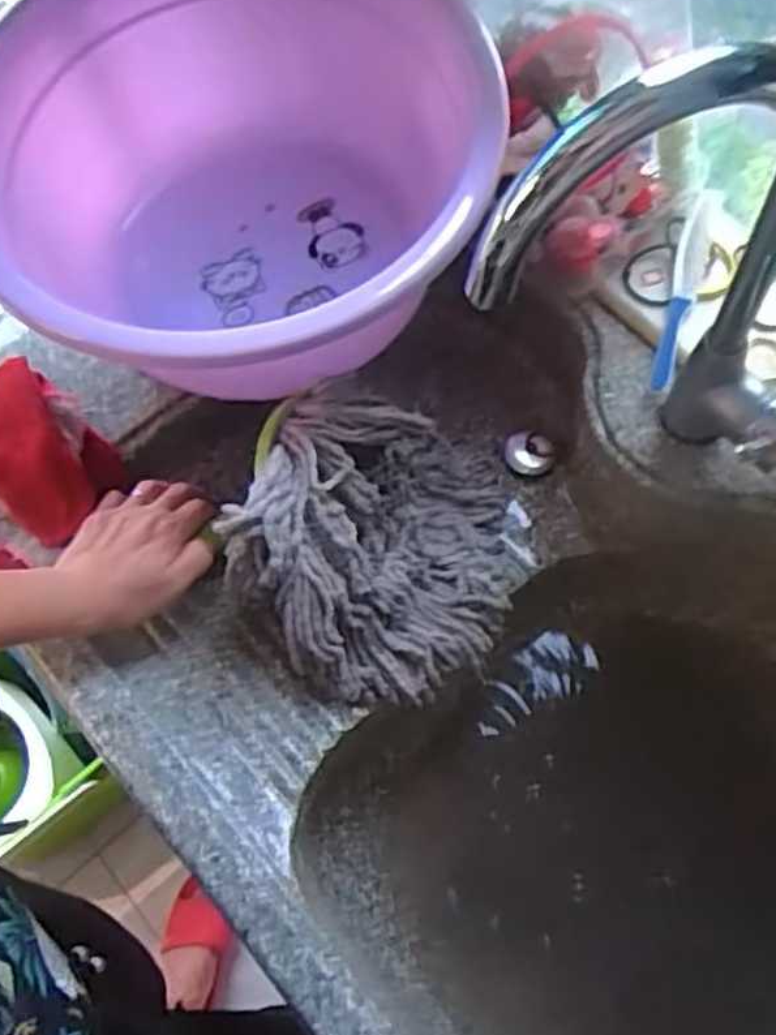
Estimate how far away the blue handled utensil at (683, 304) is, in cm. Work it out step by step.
Opposite edges: (705, 190), (664, 392)
True span: about 16.7 cm
Apparent span = sqrt((705 - 664)^2 + (392 - 190)^2) = 206 px
Focal length: about 890 px
Depth = focal length * true span / apparent span = 890 * 16.7 / 206 = 72.2 cm
